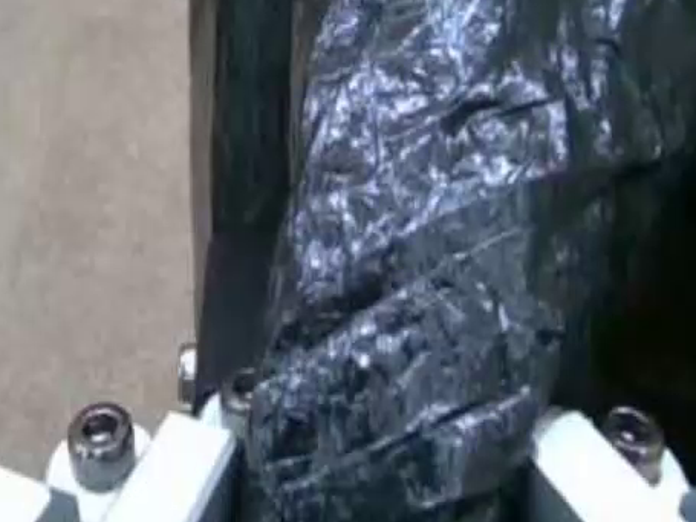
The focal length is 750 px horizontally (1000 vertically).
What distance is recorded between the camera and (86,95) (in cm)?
48.7

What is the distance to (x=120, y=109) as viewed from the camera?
0.484 meters

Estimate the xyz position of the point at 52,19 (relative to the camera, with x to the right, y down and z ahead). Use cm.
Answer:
(-21.0, -12.9, 50.5)

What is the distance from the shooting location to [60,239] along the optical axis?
455mm

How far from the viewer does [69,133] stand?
0.477m

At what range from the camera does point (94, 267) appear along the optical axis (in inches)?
17.73

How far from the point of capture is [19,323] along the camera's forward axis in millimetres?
438

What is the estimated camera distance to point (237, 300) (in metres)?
0.135

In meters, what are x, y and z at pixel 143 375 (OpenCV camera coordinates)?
(-0.121, 0.050, 0.431)

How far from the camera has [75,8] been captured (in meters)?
0.508

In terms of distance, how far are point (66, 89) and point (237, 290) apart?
1.318ft
